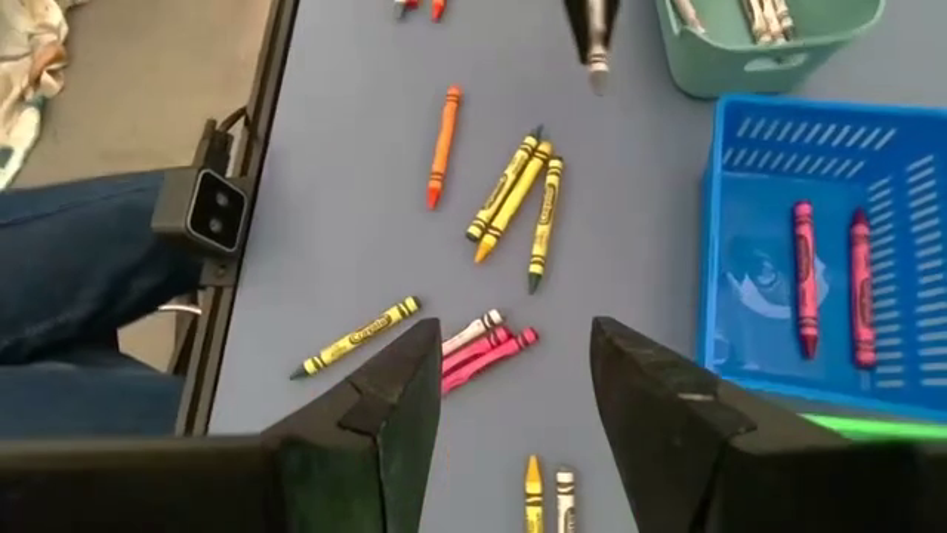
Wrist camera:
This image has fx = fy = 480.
After exchanging the two side halves of this picture, would the right half contain the red-pink crayon at [807, 310]?
[A] no [B] yes
A
Is a rightward sweep from the image centre the one that risks meeting the red-pink crayon at [807, 310]?
[A] no [B] yes
B
